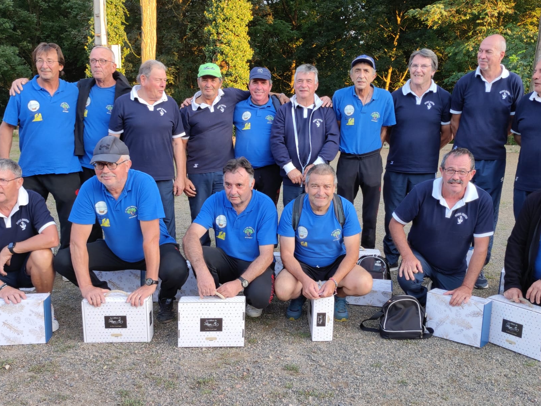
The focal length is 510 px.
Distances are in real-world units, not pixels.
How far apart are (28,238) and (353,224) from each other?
8.50 ft

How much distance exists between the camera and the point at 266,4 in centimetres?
2785

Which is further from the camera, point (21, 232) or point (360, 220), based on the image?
point (360, 220)

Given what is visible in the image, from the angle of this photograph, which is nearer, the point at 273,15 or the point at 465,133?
the point at 465,133

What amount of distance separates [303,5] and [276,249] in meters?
24.6

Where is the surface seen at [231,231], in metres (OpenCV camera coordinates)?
(-0.33, 0.24, 4.25)

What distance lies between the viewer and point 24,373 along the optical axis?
3.37 meters

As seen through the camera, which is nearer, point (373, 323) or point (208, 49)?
point (373, 323)

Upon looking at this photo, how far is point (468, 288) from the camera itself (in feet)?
12.6

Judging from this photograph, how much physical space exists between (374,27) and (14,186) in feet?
73.2

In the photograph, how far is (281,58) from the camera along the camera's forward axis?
27.1m

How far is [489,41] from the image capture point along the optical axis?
15.8ft

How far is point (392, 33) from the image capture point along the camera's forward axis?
2380 cm

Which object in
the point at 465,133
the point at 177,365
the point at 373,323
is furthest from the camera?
the point at 465,133

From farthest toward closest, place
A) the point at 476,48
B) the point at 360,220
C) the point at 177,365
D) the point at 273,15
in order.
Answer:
the point at 273,15, the point at 476,48, the point at 360,220, the point at 177,365

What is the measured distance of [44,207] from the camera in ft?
13.8

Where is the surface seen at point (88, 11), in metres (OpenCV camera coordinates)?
(-8.54, -8.99, 24.12)

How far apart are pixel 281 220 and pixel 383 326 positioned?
1.15 metres

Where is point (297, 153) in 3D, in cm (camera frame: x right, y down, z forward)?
(27, -49, 503)

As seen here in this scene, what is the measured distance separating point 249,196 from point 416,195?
1.40 metres

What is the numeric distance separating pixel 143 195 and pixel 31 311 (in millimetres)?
1157

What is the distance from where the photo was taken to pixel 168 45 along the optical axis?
24190 millimetres

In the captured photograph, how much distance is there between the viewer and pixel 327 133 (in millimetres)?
5071
